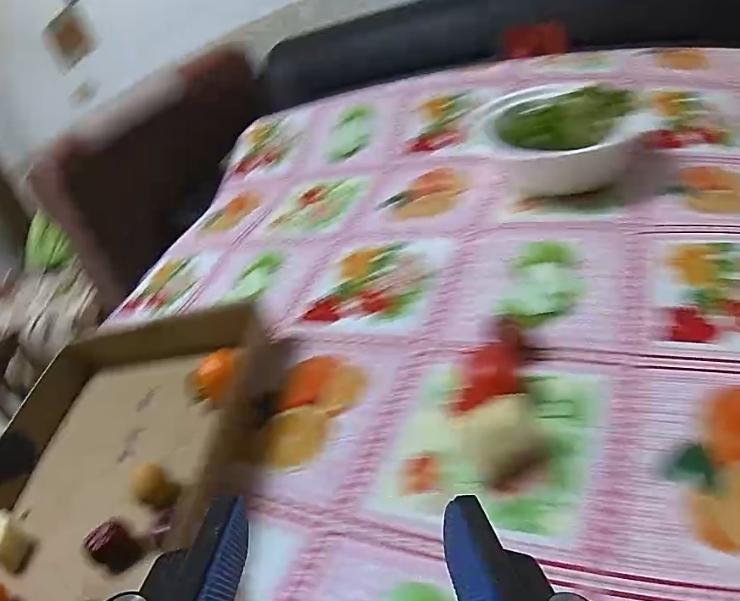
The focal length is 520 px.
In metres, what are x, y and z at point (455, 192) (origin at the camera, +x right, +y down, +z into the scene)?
(0.075, -0.095, 0.449)

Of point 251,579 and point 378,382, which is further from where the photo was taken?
point 378,382

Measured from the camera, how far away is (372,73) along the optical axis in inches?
60.06

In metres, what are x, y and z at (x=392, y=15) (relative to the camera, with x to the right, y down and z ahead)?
(0.080, -0.913, 1.491)

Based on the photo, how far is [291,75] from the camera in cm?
164.1

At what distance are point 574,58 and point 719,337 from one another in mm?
400

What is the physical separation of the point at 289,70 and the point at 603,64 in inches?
54.04

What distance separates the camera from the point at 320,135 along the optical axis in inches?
23.70

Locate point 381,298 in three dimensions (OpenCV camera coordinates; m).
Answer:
(0.008, -0.001, 0.362)

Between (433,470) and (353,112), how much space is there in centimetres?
47.3

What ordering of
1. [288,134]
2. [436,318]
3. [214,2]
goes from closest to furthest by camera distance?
[436,318]
[288,134]
[214,2]

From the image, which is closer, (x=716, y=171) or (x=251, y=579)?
(x=251, y=579)

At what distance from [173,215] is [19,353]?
920 millimetres

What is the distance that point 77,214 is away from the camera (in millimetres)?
1265

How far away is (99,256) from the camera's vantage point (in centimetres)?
134.7

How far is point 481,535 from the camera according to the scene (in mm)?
98

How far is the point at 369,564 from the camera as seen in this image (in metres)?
0.206

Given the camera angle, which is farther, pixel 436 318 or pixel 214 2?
pixel 214 2

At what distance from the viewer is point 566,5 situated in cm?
119.7

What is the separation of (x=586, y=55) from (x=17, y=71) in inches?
120.56

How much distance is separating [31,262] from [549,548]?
2.847 metres

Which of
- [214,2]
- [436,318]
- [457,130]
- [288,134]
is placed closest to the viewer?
[436,318]

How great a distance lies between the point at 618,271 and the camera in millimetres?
301
